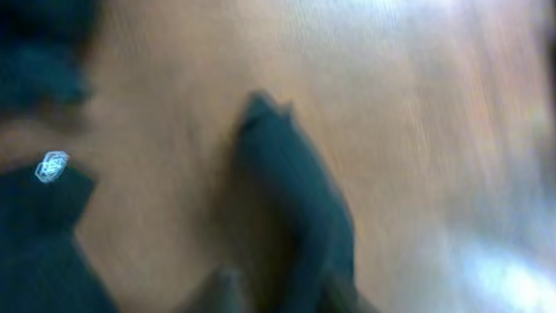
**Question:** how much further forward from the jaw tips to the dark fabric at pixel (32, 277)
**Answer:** 12.9 centimeters

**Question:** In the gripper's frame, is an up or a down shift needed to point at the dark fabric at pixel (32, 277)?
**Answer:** down

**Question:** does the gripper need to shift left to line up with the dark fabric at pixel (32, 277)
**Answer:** yes

